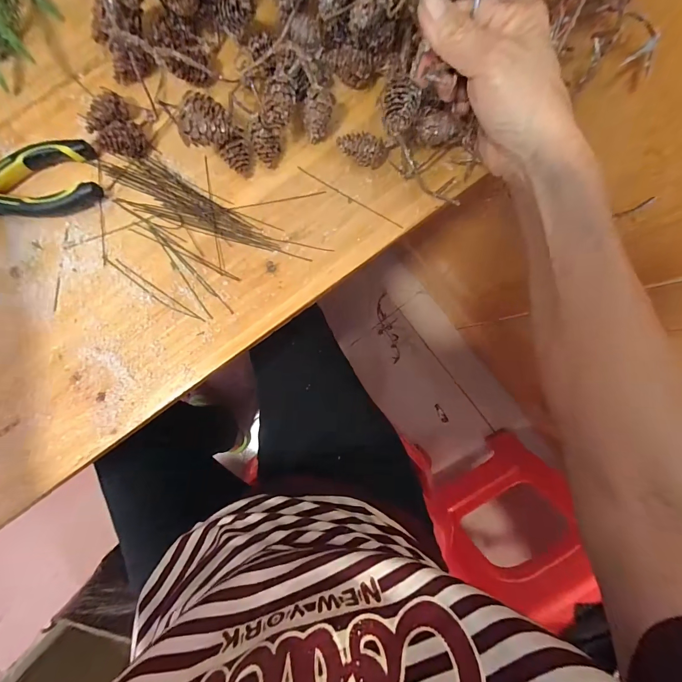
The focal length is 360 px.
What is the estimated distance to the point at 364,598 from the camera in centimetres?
23.8

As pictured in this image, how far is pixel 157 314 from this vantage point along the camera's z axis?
28.8 cm

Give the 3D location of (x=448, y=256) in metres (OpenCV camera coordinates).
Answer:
(0.283, -0.223, 0.935)

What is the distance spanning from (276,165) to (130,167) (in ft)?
0.389

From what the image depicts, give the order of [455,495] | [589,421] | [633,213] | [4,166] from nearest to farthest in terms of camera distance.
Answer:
[589,421] → [4,166] → [633,213] → [455,495]

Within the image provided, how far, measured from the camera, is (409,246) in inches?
37.80

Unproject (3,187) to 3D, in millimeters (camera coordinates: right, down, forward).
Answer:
(-266, -121, 281)

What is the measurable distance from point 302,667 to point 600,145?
456 millimetres

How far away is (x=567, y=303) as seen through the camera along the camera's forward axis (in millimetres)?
232

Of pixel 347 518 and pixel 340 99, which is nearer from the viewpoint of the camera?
pixel 340 99

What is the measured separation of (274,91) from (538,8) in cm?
16.5

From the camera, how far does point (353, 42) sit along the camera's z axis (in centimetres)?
26.8

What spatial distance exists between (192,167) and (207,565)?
1.144 ft

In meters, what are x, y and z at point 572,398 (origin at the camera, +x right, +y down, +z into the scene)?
(0.154, 0.038, 0.237)

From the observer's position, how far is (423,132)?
25.9 cm

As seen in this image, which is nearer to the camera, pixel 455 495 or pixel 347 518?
pixel 347 518

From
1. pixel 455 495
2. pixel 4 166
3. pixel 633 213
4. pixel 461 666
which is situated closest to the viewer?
pixel 461 666

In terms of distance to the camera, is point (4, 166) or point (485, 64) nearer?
point (485, 64)

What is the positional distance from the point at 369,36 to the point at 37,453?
0.409 metres

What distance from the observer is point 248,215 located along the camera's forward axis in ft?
0.956

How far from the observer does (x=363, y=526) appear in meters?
0.344

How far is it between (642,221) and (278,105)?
344 mm

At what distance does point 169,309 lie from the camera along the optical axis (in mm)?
288
